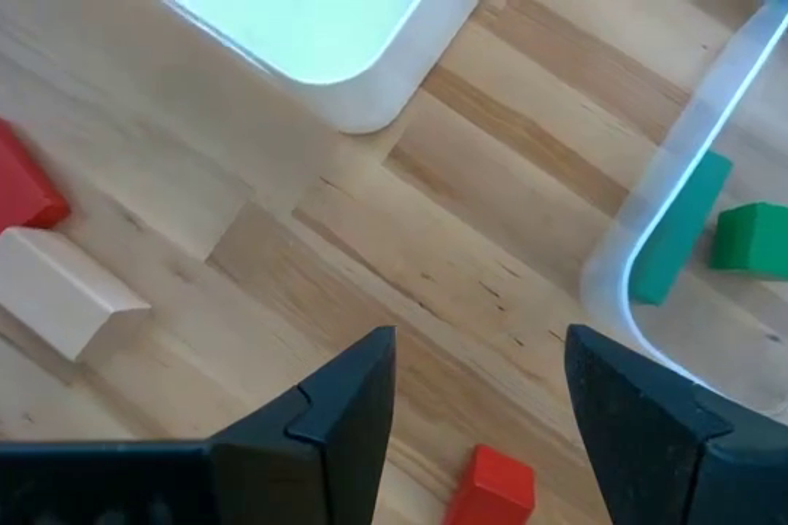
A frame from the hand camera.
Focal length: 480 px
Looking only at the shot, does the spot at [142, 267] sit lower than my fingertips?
No.

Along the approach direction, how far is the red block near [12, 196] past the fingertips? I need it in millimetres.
125 millimetres.

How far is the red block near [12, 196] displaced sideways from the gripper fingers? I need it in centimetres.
22 centimetres left to line up with the red block near [12, 196].

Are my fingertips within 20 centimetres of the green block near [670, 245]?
Yes.

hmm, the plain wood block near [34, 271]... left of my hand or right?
My answer: left.

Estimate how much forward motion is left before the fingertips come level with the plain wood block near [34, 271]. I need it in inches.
Looks like 4 inches.

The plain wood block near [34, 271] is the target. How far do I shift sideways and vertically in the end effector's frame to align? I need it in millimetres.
The alignment correction needed for the plain wood block near [34, 271] in the gripper frame is 190 millimetres left and 20 millimetres down.

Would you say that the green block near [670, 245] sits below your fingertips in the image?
No.

